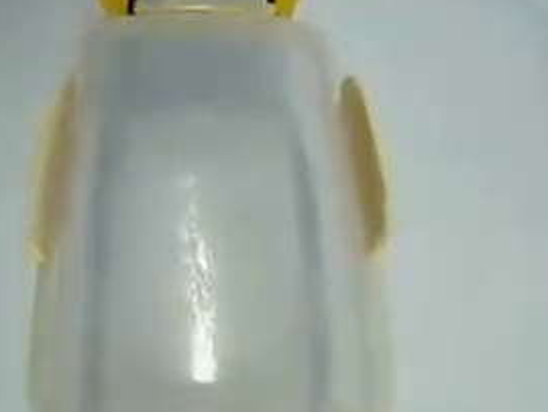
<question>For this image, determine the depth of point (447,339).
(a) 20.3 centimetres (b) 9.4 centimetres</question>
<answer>(a)</answer>
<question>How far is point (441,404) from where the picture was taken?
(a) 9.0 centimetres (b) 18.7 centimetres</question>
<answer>(b)</answer>
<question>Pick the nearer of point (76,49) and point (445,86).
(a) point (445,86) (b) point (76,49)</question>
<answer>(b)</answer>
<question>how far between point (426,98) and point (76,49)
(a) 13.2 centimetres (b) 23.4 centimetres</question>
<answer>(b)</answer>
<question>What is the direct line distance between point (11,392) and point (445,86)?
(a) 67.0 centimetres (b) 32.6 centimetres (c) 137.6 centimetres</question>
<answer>(b)</answer>
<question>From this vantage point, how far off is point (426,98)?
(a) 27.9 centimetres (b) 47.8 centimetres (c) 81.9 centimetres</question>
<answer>(a)</answer>
